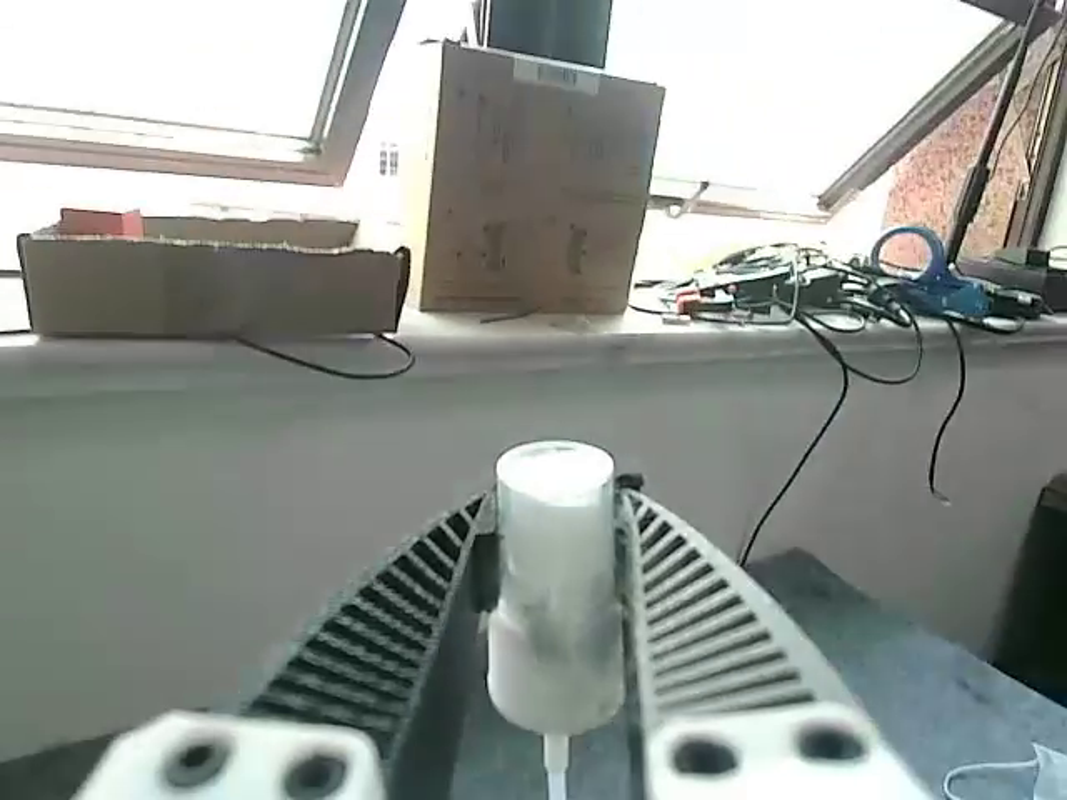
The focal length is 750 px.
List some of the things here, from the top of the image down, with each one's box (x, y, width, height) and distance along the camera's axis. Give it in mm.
1. tall cardboard box: [405, 43, 259, 270]; 542 mm
2. red box: [58, 208, 85, 30]; 385 mm
3. open cardboard tray: [18, 217, 392, 121]; 384 mm
4. blue scissors: [870, 225, 120, 92]; 822 mm
5. black electronic device: [957, 252, 110, 61]; 923 mm
6. black cable: [942, 317, 83, 20]; 813 mm

